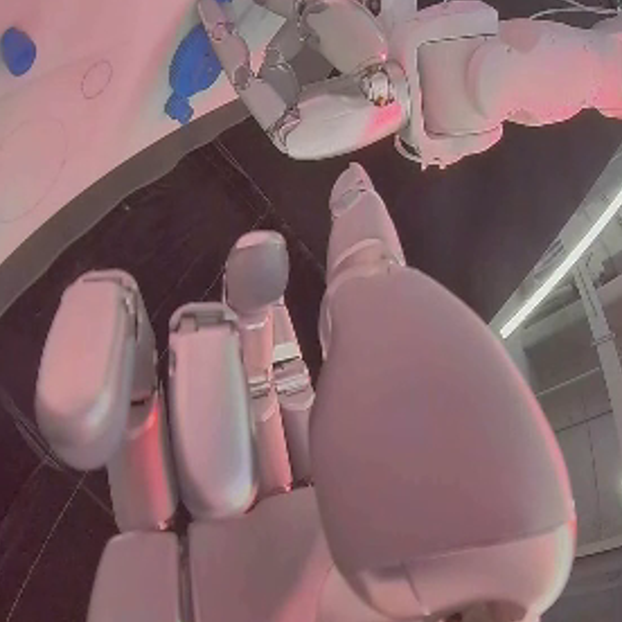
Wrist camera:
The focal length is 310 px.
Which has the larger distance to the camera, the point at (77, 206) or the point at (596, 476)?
I think the point at (596, 476).
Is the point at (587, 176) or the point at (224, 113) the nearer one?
The point at (224, 113) is nearer the lens.
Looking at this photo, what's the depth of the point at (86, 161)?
Around 7.8 inches.
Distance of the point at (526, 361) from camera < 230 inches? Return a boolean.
True
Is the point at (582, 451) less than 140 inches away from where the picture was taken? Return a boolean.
True
